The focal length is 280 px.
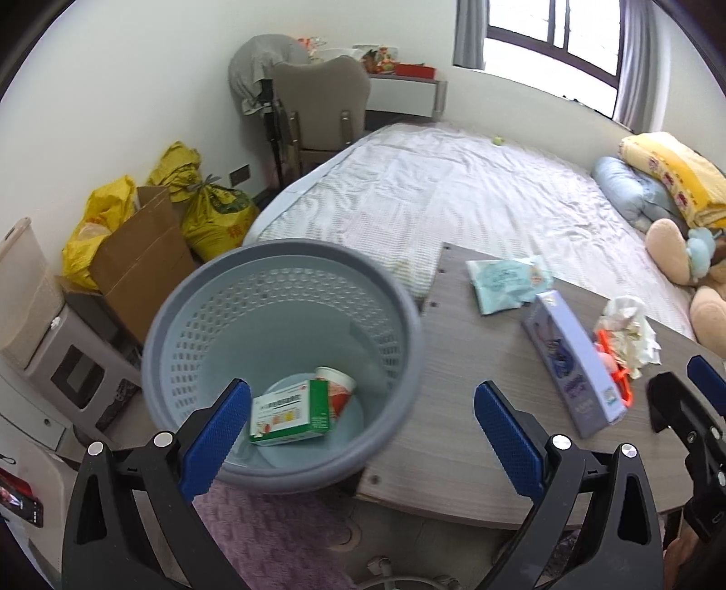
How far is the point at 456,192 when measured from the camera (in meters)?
0.677

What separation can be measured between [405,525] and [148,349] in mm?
752

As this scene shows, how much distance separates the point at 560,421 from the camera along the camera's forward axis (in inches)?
7.68

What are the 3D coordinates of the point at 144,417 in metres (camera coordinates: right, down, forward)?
(-0.817, 0.422, 0.732)

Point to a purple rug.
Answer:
(272,536)

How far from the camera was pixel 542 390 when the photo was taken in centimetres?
21.9

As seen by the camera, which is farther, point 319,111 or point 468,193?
point 319,111

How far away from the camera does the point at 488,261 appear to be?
30.0 centimetres

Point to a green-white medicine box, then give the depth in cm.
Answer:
(291,413), 36.0 cm

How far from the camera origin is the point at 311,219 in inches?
21.93

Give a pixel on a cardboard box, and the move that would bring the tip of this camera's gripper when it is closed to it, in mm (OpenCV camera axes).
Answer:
(141, 263), offset (-744, -169, 576)

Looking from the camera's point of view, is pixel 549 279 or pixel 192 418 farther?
pixel 549 279

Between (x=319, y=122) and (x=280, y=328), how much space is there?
111.2cm

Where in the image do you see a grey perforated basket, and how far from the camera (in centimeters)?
(173, 318), 24.3 centimeters

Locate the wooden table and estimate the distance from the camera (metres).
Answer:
(454, 454), 0.187 metres

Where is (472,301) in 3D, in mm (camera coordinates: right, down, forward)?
(121, -3, 293)

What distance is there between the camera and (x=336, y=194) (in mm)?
627

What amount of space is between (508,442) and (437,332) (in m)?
0.191

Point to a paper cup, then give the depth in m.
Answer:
(338, 390), 0.404 m

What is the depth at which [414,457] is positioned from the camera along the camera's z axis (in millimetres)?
187

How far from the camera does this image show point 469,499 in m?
0.160

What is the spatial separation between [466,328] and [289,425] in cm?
26.3

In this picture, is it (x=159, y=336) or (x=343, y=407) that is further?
(x=343, y=407)
